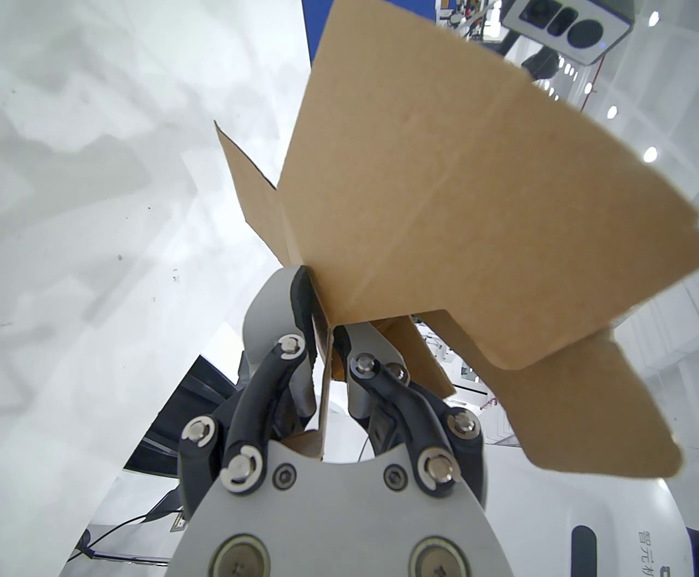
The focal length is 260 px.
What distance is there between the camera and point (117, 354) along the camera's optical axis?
8.31 inches

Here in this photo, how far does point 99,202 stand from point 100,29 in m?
0.114

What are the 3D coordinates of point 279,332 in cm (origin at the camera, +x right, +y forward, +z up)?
(-2.2, 9.3, -1.3)

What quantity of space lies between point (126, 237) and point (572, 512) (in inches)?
20.28

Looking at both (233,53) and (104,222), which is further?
(233,53)

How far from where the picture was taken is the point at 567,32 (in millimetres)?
123

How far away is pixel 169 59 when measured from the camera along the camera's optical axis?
19.6 cm

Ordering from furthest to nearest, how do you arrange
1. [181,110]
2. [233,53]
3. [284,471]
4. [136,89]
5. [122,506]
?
[122,506]
[233,53]
[181,110]
[136,89]
[284,471]

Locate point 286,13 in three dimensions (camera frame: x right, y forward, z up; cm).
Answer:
(-6.9, 30.6, 35.7)

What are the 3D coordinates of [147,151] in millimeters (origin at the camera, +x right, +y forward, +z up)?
(-155, 201, 116)

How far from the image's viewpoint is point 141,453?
66.3cm

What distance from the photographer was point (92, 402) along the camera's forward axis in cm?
19.6

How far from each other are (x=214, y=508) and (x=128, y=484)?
2.759 feet

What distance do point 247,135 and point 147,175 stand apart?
13.7cm

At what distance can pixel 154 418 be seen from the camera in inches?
10.05

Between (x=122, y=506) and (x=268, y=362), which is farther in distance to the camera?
(x=122, y=506)

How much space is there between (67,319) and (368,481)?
0.755 ft

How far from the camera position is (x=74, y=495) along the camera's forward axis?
0.617 feet

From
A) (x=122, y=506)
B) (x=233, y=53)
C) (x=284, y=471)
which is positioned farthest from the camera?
(x=122, y=506)

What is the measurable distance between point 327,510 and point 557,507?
0.378m

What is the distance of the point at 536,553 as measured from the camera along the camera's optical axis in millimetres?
246

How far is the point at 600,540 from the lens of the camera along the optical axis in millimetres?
227

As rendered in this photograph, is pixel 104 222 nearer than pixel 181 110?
Yes
